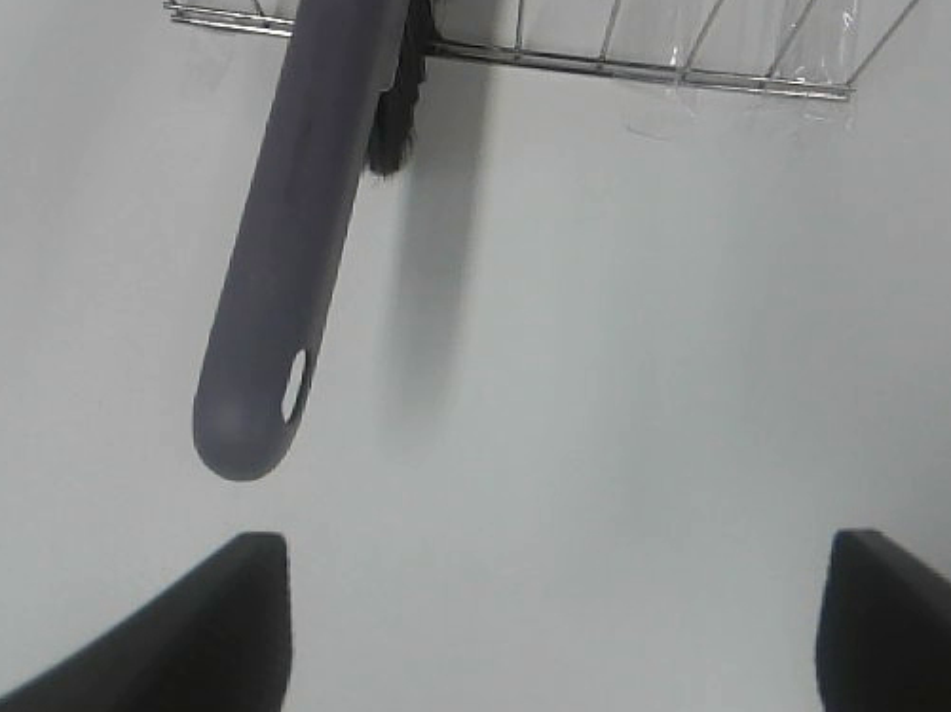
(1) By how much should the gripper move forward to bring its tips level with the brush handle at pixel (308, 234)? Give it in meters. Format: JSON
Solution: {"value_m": 0.169}
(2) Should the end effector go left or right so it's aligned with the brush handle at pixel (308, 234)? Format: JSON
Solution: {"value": "left"}
